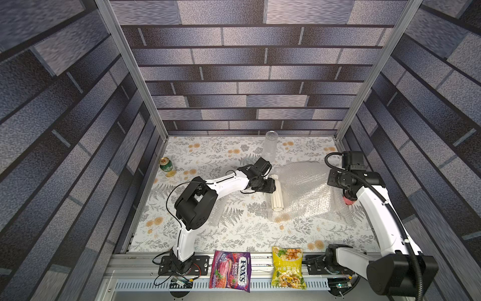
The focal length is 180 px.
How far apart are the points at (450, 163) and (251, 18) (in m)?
0.895
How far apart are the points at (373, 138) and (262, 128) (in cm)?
62.4
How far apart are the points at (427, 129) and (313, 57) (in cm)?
55.4
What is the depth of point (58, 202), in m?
0.546
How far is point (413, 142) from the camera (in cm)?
71.9
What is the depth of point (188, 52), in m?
0.861
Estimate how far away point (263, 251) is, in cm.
79.4
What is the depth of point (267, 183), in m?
0.827
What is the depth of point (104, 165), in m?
0.728
